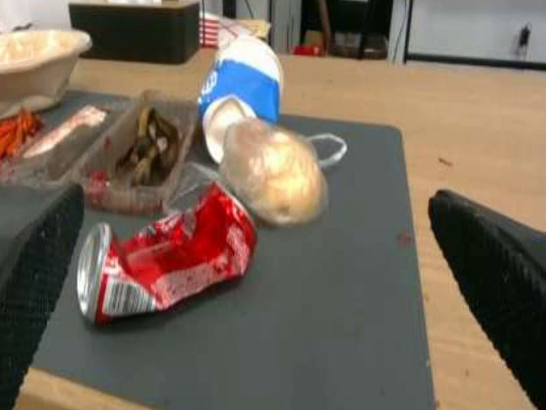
1. Between pixel (241,247) and pixel (118,301), which is further from where the shot was taken?
Pixel (241,247).
2. Give an estimate of the distance between pixel (245,10) and pixel (241,247).
~1594mm.
3. nearer the camera? pixel (360,371) or pixel (139,17)
Pixel (360,371).
